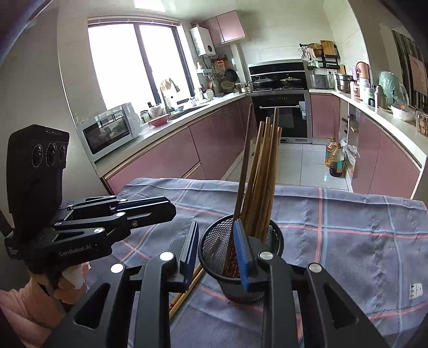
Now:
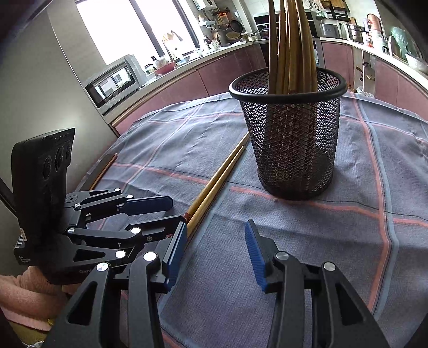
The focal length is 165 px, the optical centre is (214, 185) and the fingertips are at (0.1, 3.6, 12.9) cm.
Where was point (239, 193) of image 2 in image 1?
[205, 293]
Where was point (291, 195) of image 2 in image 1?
[239, 300]
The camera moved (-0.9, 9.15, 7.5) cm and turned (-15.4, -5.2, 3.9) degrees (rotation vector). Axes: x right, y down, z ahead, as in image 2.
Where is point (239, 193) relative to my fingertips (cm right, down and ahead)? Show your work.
In image 1: (205, 293)
Lens distortion: too large to triangulate
Depth by eye ≈ 16.5 cm
Right of the camera = (x - centre x) · depth / focal length = (239 - 214) · 16.5 / 165 = 2.5 cm
Down from the camera = (y - centre y) · depth / focal length = (193 - 185) · 16.5 / 165 = 0.8 cm
From the fingertips = (right, down, depth) - fingertips = (2.5, 0.8, 16.5) - (0.1, 3.6, 12.9) = (2.4, -2.8, 3.6) cm
If I closed now, would that point be between the fingertips? no
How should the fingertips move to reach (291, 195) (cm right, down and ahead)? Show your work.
In image 1: (239, 300)
Lens distortion: too large to triangulate
Depth by eye ≈ 13.6 cm
Right of the camera ≈ 6.9 cm
Down from the camera ≈ 0.9 cm
From the fingertips = (right, down, depth) - fingertips = (6.9, 0.9, 13.6) - (0.1, 3.6, 12.9) = (6.8, -2.7, 0.7) cm
If I closed now, would that point be between the fingertips? no
